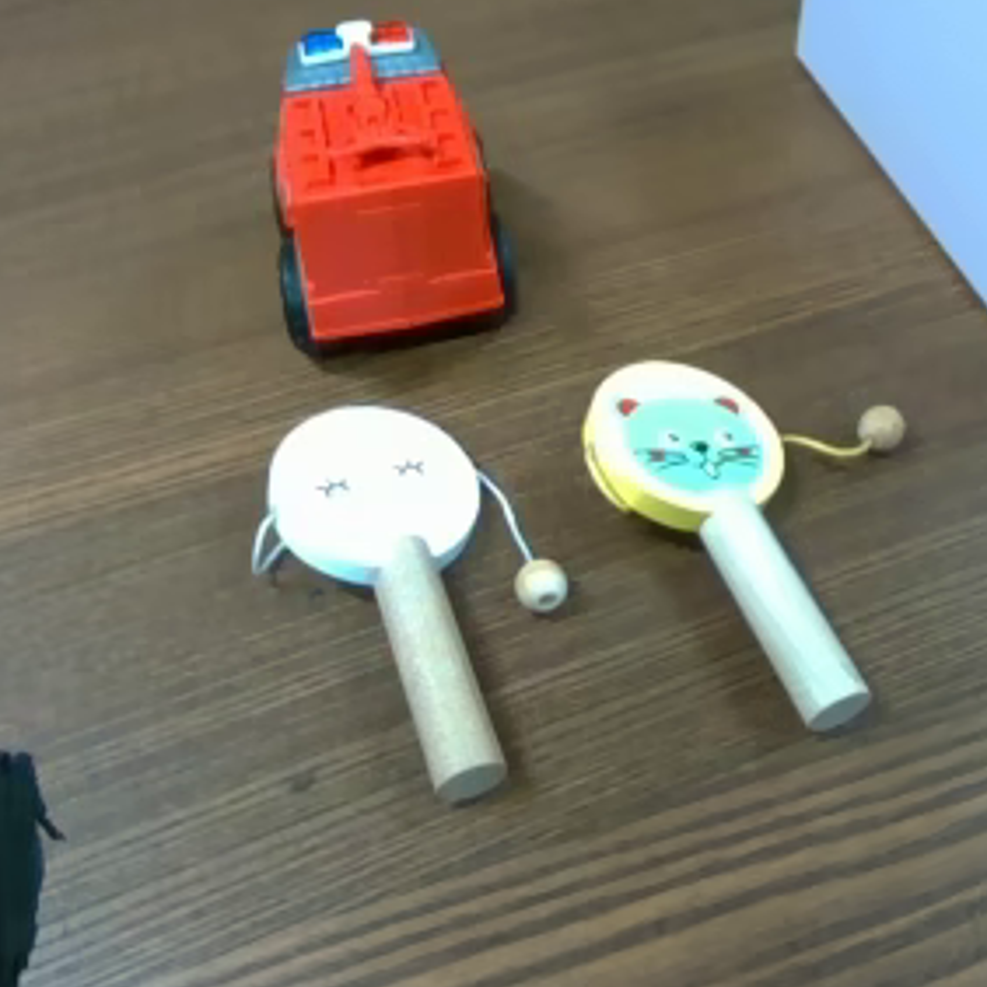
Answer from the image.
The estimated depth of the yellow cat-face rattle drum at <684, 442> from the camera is 276 millimetres.
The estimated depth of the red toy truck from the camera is 279 millimetres.
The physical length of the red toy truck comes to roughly 89 millimetres.
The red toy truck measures 50 millimetres across.
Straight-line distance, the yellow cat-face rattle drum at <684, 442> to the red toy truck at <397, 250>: 84 millimetres.
